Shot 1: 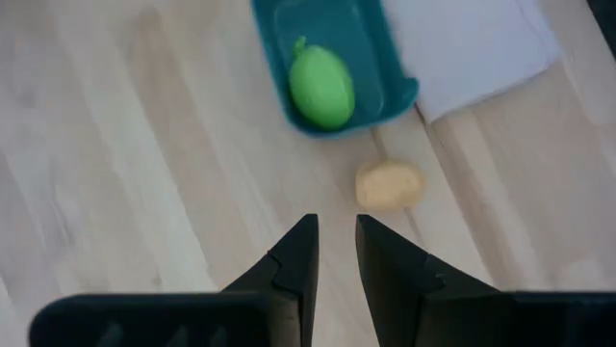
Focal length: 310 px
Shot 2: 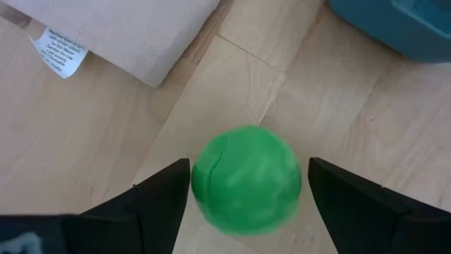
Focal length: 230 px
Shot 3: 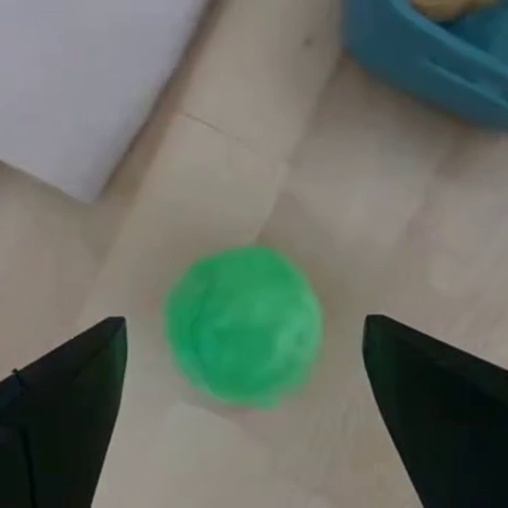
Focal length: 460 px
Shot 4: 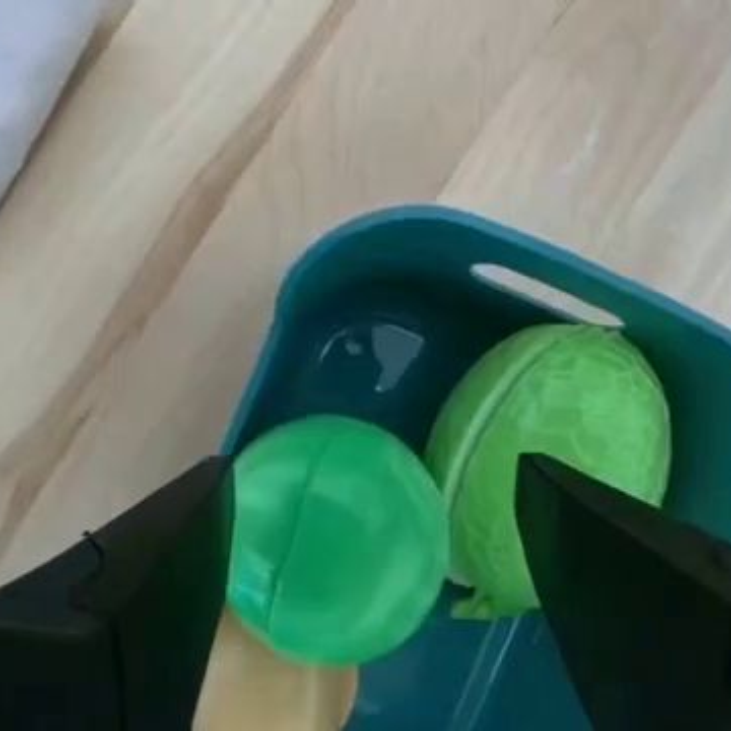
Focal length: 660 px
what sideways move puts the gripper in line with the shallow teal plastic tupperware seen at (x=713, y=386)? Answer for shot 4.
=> right 2.7 inches
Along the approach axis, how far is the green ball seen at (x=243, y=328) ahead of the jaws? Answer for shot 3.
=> ~0.4 inches
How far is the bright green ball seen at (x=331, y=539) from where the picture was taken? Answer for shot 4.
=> ~4.4 inches
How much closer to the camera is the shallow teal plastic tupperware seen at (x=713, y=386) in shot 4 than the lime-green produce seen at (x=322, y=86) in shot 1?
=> 4.8 inches
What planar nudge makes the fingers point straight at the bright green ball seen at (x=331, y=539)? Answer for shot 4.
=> left 0.3 inches, down 0.4 inches
